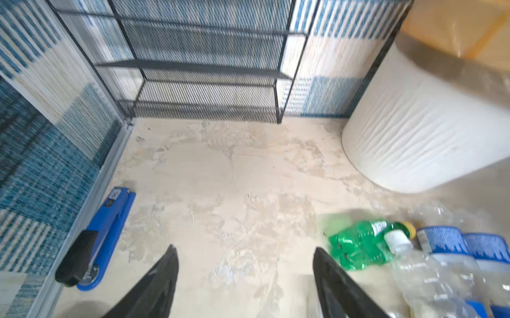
The white cap is roughly 0.031 metres across.
Going straight from the white cap located at [399, 243] to the green bottle located at [360, 248] covers 0.065 metres.
From where the picture was taken, the green bottle is about 0.288 metres away.
